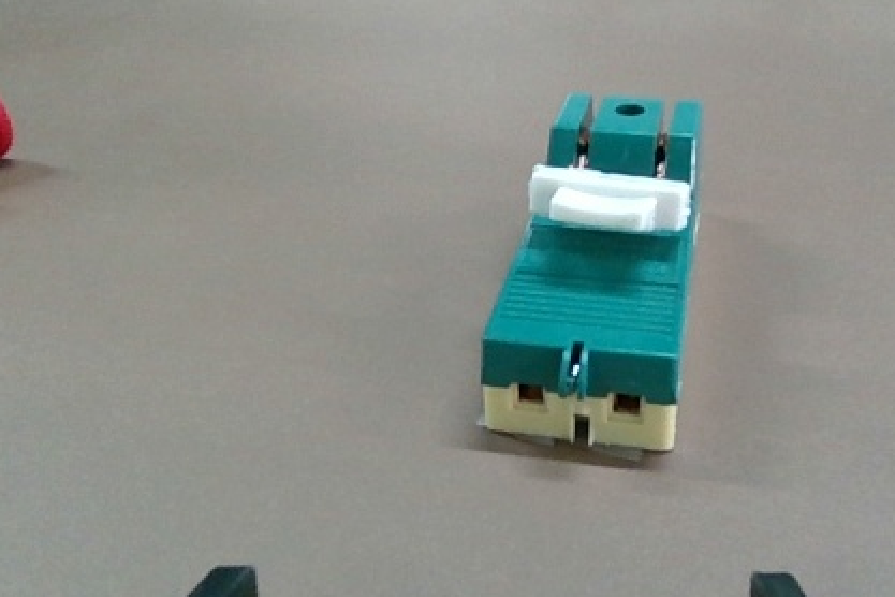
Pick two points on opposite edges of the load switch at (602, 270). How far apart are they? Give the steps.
True size ≈ 4.4 cm
Edges: (513, 261), (691, 279)
Size in pixels = √((691 - 513)² + (279 - 261)²) = 179 px
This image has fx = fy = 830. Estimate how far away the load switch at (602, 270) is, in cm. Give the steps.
Depth = focal length × true size / size in pixels = 830 × 4.4 / 179 = 20.4 cm
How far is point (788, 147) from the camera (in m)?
0.33
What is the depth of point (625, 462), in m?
0.19
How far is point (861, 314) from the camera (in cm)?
23.5
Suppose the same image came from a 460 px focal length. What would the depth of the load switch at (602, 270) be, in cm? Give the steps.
Depth = focal length × true size / size in pixels = 460 × 4.4 / 179 = 11.3 cm
